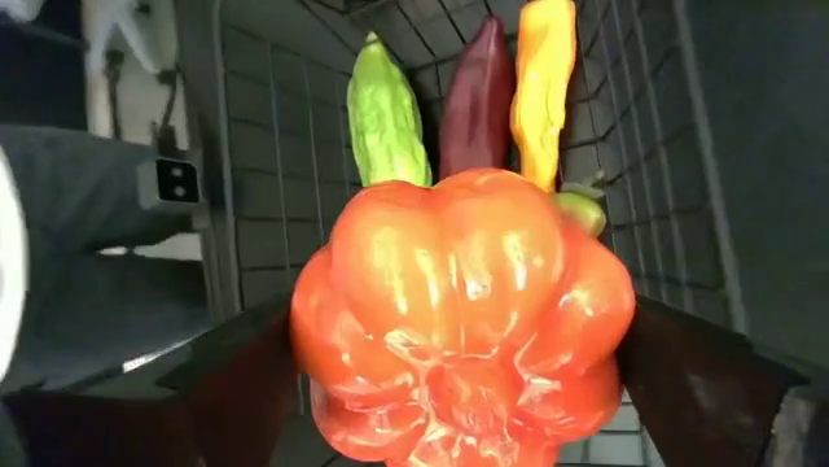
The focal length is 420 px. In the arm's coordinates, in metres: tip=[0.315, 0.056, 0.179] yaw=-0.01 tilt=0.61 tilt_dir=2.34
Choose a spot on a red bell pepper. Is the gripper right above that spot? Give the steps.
Red bell pepper: at (461, 310)
Spot straight below the gripper: (462, 306)
Gap right in the picture ≈ 0.011 m
Gap up in the picture ≈ 0.003 m
Picture right, in the arm's axes = (cos(yaw), sin(yaw)) = (cos(-0.01), sin(-0.01)) = (1.000, -0.010)
Picture up, in the arm's axes = (-sin(yaw), cos(yaw)) = (0.010, 1.000)
Move = gap right × picture right + gap up × picture up = 0.011 × (1.000, -0.010) + 0.003 × (0.010, 1.000) = (0.011, 0.003) m
Goal = tip + move = (0.315, 0.056) + (0.011, 0.003) = (0.326, 0.059) m
Length of the move = √(0.011² + 0.003²) = 0.011 m
Lined up (within 0.02 m)? 0.011 < 0.02, so yes
